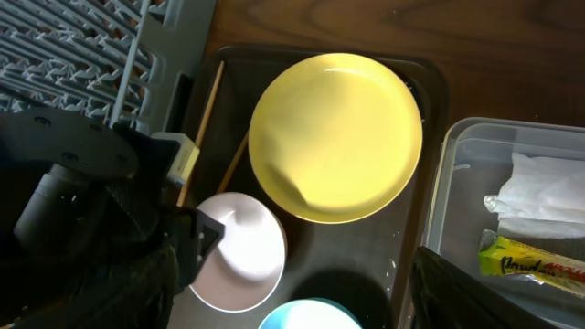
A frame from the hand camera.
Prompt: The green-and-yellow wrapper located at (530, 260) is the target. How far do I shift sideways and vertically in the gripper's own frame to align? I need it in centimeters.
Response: 20.7 cm right; 11.1 cm down.

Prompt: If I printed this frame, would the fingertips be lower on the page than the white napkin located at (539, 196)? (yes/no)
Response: Yes.

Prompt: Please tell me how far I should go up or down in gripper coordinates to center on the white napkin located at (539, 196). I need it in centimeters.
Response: 5.7 cm down.

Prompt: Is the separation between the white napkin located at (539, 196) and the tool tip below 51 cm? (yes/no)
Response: Yes.

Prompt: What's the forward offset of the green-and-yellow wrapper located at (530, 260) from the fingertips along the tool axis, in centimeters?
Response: 12.6 cm.

